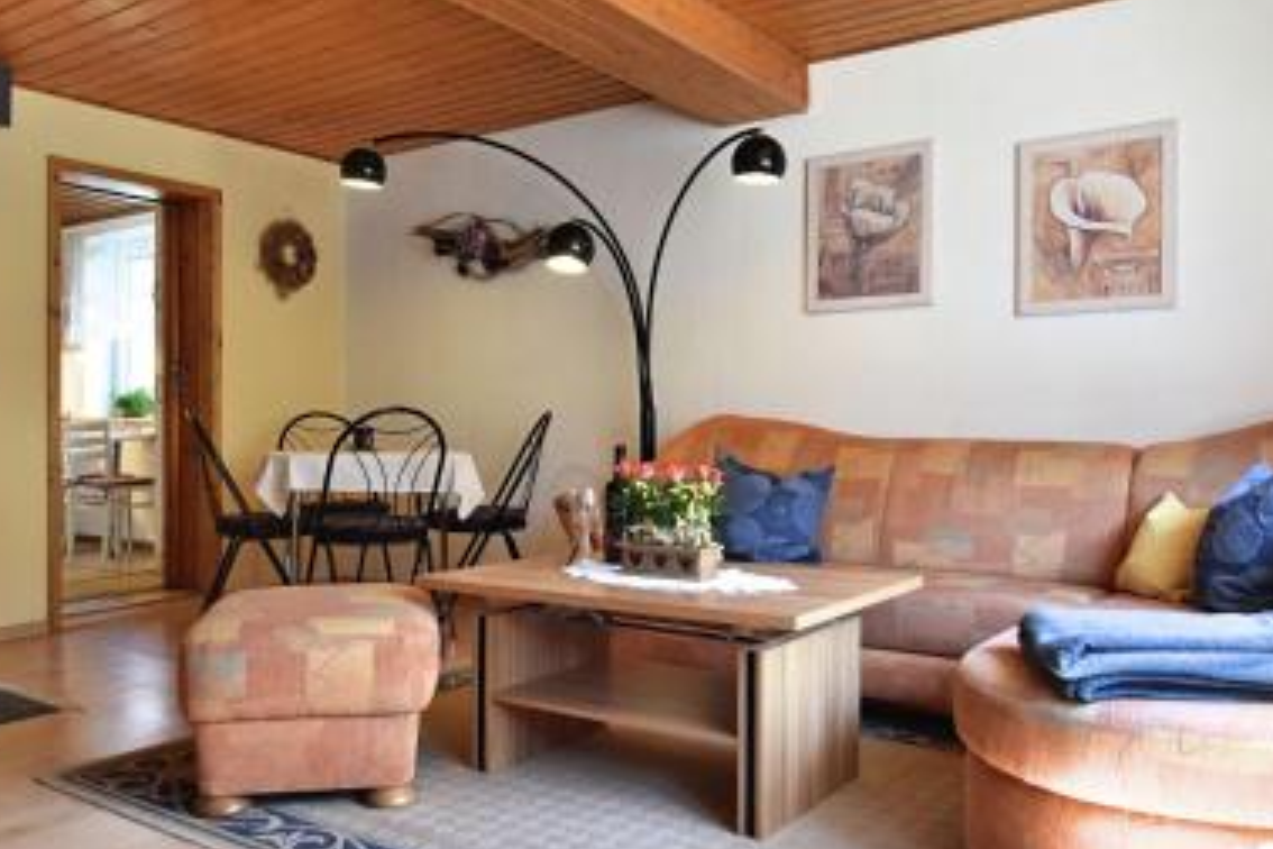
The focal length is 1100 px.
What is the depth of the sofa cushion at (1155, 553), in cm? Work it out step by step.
Edge pixels: (1173, 491), (1148, 599)
Real size ~ 32.2 cm
Apparent size = sqrt((1173 - 1148)**2 + (599 - 491)**2) = 111 px
Distance from the camera = focal length * real size / apparent size = 1100 * 32.2 / 111 = 319.1 cm
